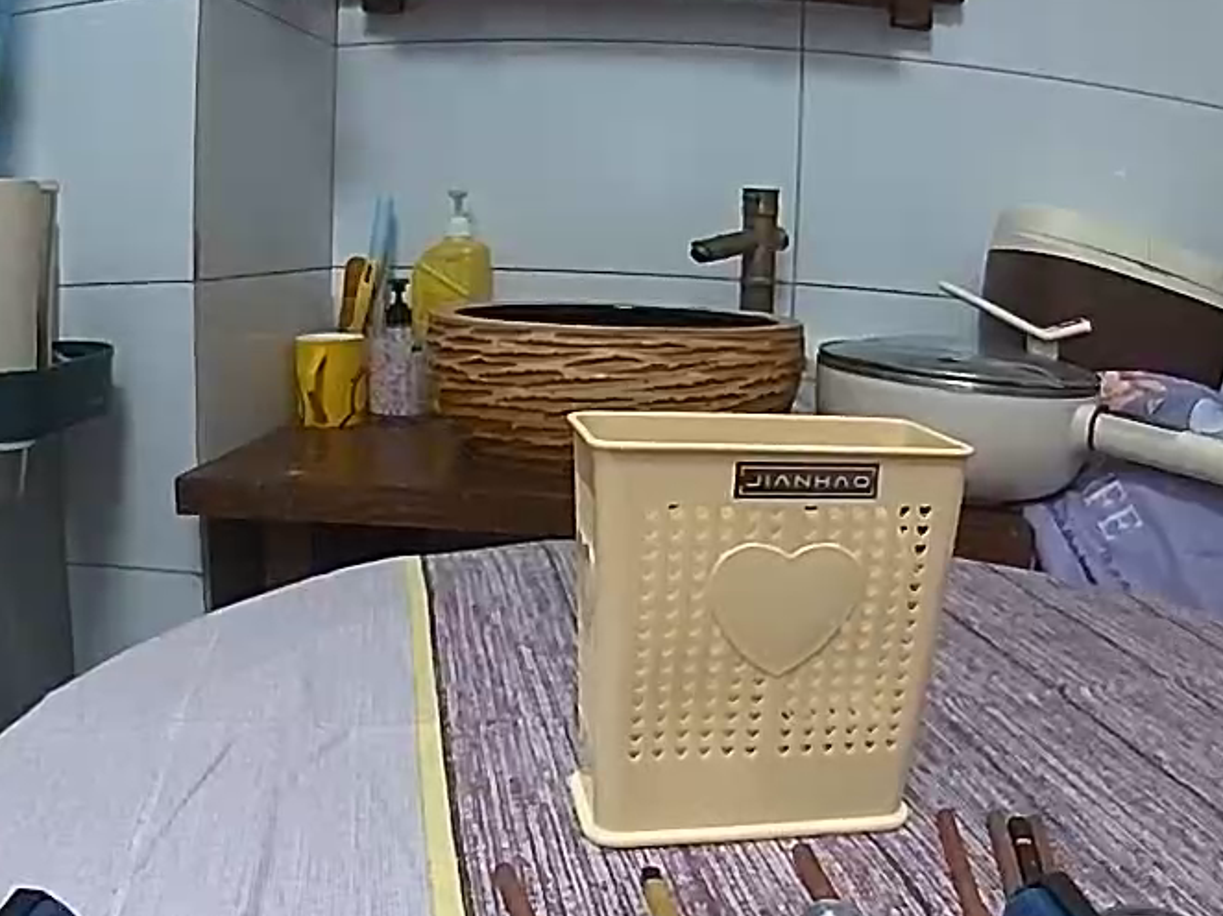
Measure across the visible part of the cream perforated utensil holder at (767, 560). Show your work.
Real span ~ 13.4 cm
Edges: (579, 628), (935, 628)
Span in the image = 935 - 579 = 356 px
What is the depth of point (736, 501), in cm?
38.2
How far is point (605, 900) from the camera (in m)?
0.383
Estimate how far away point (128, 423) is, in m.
1.093
